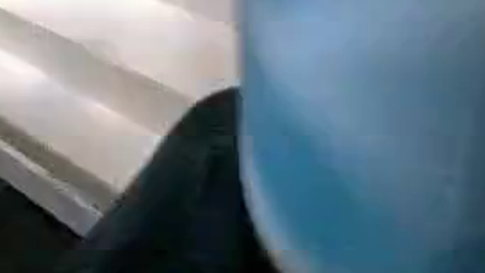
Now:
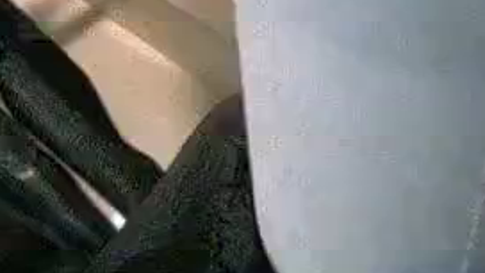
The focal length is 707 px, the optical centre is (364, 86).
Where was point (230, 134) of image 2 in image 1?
on the gripper
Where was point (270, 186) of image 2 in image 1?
on the gripper
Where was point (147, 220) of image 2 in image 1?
on the gripper
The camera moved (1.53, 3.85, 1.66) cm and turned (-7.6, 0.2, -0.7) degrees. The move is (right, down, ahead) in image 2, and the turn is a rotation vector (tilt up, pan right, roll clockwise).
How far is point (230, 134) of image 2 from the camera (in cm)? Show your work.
Match in image 1: it moves with the camera, so can't triangulate
Depth ≈ 8.4 cm
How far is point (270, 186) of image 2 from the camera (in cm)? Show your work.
Match in image 1: it moves with the camera, so can't triangulate
Depth ≈ 6.7 cm
